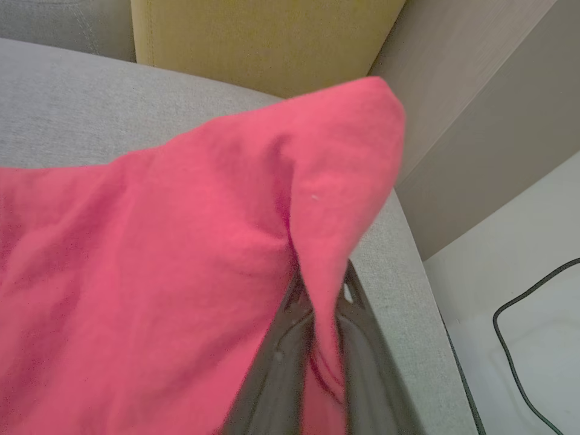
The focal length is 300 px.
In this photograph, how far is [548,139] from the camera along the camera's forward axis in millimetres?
345

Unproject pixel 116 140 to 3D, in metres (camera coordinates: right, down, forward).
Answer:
(-0.124, -0.055, 0.230)

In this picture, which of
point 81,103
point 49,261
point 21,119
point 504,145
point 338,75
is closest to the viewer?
point 49,261

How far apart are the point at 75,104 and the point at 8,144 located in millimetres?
58

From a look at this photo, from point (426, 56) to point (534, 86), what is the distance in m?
0.124

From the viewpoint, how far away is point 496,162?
37.1cm

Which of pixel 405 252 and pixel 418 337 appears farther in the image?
pixel 405 252

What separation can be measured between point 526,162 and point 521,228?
0.133 m

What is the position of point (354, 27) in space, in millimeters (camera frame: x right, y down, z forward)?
(78, -227, 365)

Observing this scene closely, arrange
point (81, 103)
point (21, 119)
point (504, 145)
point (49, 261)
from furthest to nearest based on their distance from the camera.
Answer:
point (504, 145), point (81, 103), point (21, 119), point (49, 261)

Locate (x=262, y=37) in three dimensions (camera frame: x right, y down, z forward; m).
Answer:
(-0.030, -0.205, 0.357)

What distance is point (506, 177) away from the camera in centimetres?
40.4

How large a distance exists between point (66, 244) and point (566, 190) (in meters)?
0.569

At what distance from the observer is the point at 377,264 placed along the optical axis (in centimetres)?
24.4

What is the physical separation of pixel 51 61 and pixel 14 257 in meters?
0.205

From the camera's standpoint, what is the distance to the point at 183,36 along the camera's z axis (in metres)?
0.357

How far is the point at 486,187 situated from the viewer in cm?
42.0

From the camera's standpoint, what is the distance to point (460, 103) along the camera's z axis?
12.12 inches

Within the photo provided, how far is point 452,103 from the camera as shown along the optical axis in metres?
0.317

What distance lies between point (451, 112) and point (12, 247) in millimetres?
375

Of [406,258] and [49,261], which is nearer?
[49,261]

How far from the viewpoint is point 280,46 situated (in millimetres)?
369

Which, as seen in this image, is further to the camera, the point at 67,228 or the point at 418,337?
the point at 418,337
